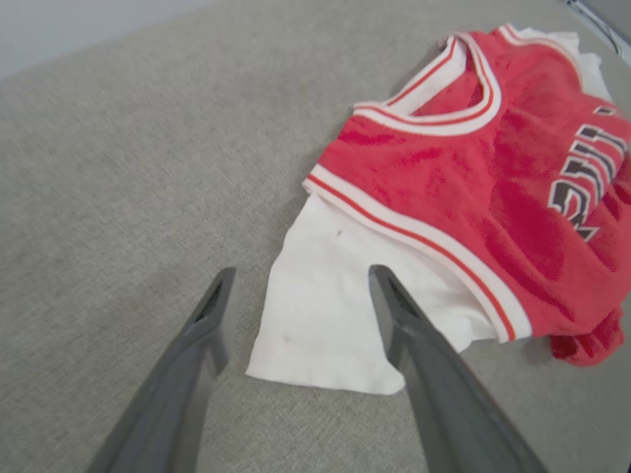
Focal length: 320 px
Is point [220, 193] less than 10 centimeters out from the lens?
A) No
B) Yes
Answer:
A
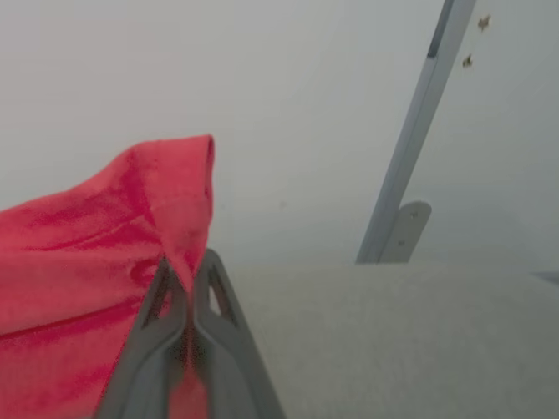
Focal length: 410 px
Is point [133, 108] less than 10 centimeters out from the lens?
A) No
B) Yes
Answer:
A
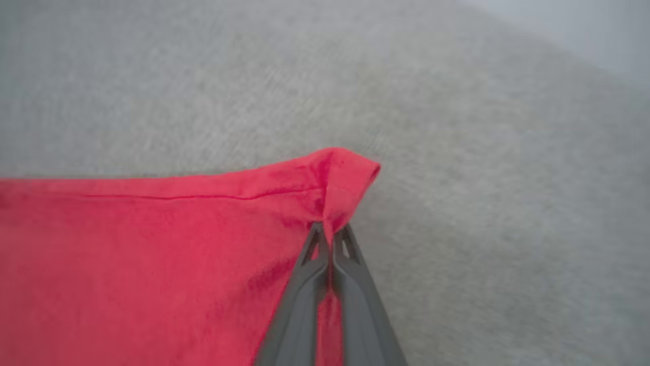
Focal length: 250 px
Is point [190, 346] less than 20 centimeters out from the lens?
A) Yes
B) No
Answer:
A
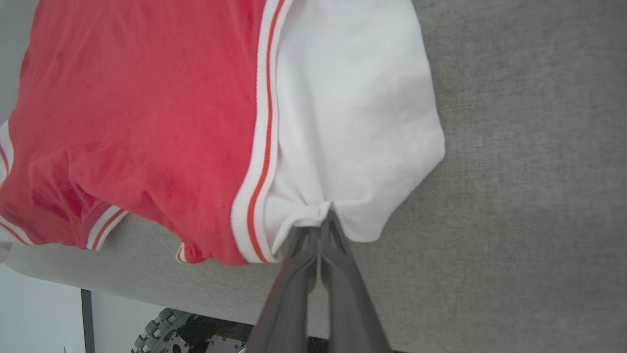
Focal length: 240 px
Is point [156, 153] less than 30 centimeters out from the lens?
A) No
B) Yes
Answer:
B
